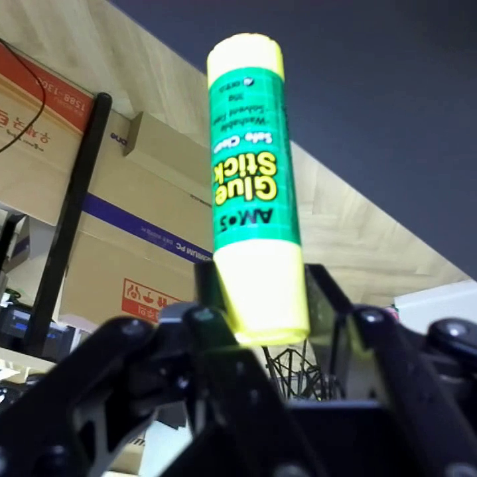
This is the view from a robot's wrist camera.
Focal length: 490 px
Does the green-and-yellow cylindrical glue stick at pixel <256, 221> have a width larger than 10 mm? Yes.
